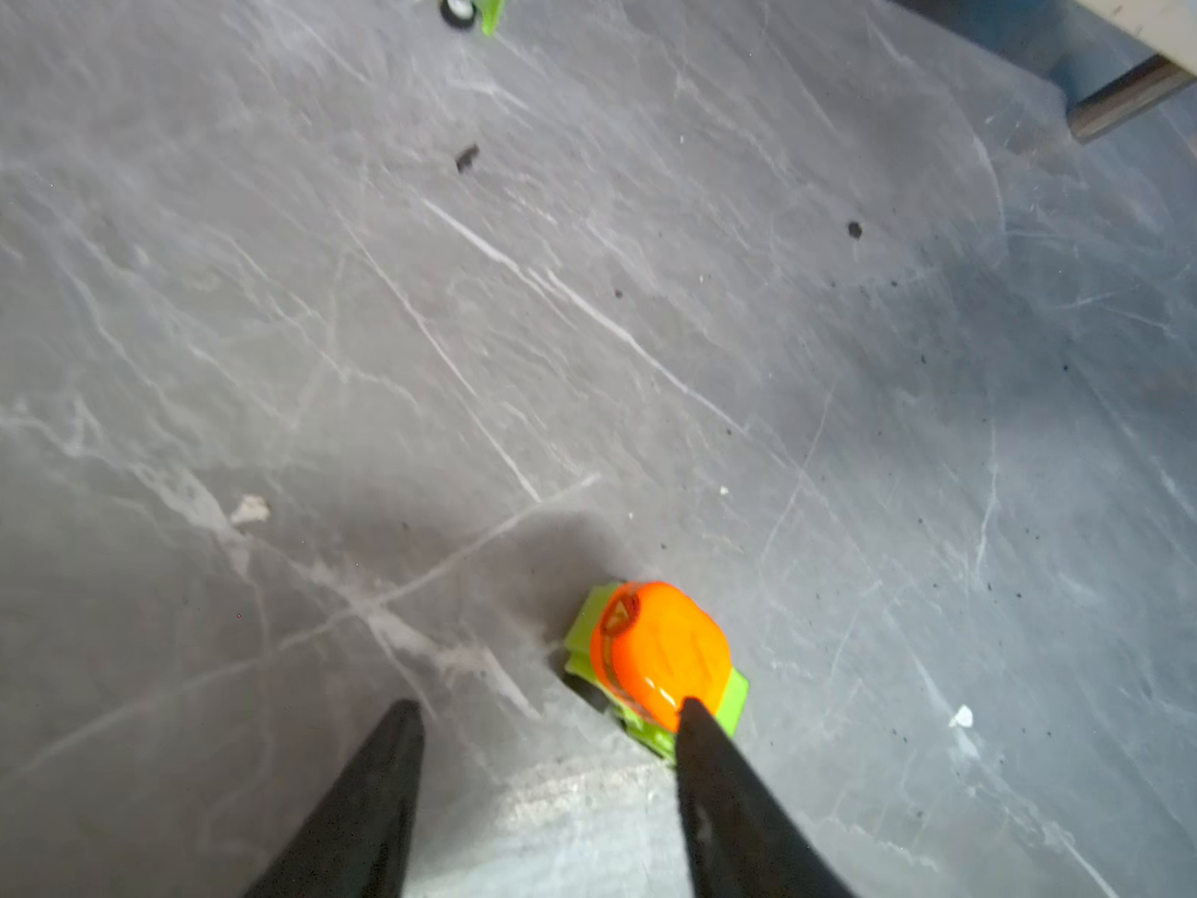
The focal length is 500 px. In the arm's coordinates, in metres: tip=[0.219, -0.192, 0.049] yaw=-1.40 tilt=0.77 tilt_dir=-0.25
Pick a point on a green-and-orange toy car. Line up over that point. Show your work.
Green-and-orange toy car: pixel (648, 646)
Going straight down, the gripper lands at: (487, 685)
Gap right in the image ≈ 0.025 m
Gap up in the image ≈ 0.011 m
Image right, in the arm's axes = (cos(yaw), sin(yaw)) = (cos(-1.40), sin(-1.40)) = (0.170, -0.985)
Image up, in the arm's axes = (-sin(yaw), cos(yaw)) = (0.985, 0.170)
Move = gap right * image right + gap up * image up = 0.025 * (0.170, -0.985) + 0.011 * (0.985, 0.170) = (0.015, -0.023) m
New position = tip + move = (0.219, -0.192) + (0.015, -0.023) = (0.234, -0.215) m
Distance to move = sqrt(0.015^2 + (-0.023)^2) = 0.027 m
Already lined up (within 0.02 m)? 0.027 >= 0.02, so no
